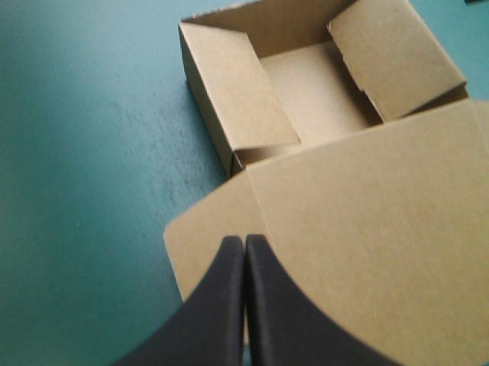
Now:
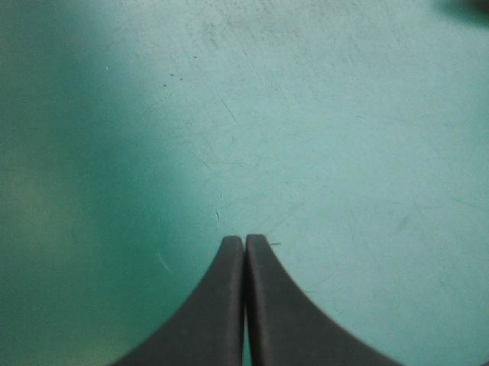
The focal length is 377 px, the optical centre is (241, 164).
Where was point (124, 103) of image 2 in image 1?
[95, 261]
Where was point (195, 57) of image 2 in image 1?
[156, 215]
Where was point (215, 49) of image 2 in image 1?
[174, 207]
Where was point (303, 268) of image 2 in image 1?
out of view
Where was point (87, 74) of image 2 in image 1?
[62, 231]
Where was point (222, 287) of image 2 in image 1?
on the gripper
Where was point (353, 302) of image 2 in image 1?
out of view
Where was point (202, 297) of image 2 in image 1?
on the gripper
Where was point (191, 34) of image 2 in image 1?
[153, 192]
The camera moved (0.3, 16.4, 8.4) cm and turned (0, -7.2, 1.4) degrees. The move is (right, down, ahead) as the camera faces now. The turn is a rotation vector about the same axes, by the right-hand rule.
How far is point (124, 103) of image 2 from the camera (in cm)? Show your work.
In image 1: (95, 261)
Lens distortion: small
Without the rotation = (95, 261) rotated by (0, 7.2, -1.4) degrees = (149, 260)
Parallax in y = 260 - 103 = 157 px
Pixels from centre = 260 - 164 = 96 px
Depth = (focal length * move down - pixels from centre * move ahead) / parallax = (377 * 16.4 - 96 * 8.4) / 157 = (6182.8 - 806.4) / 157 = 5376.4 / 157 = 34.2 cm
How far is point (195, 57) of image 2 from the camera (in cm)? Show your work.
In image 1: (156, 215)
Lens distortion: small
Without the rotation = (156, 215) rotated by (0, 7.2, -1.4) degrees = (206, 215)
Parallax in y = 215 - 57 = 158 px
Pixels from centre = 215 - 164 = 51 px
Depth = (focal length * move down - pixels from centre * move ahead) / parallax = (377 * 16.4 - 51 * 8.4) / 158 = (6182.8 - 428.4) / 158 = 5754.4 / 158 = 36.4 cm
